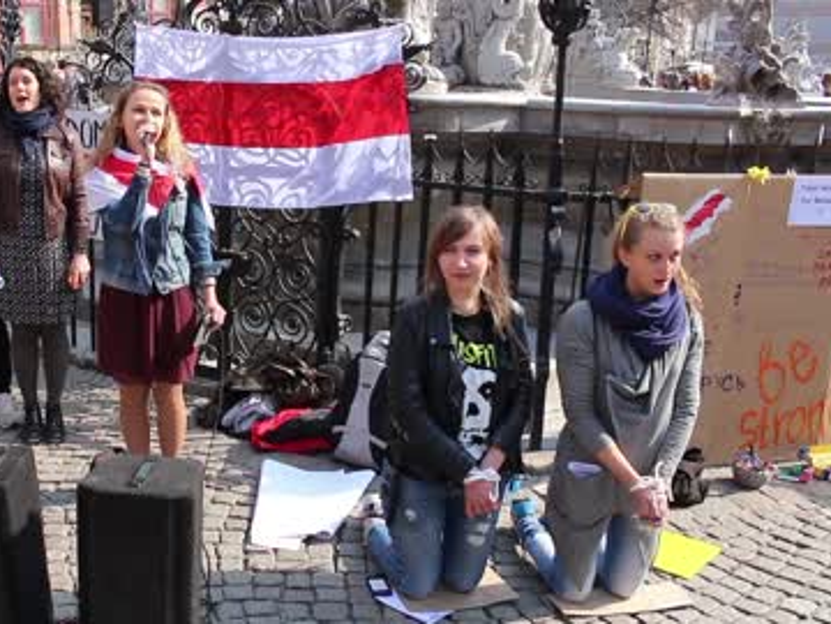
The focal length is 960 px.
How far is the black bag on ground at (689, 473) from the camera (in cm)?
405.1
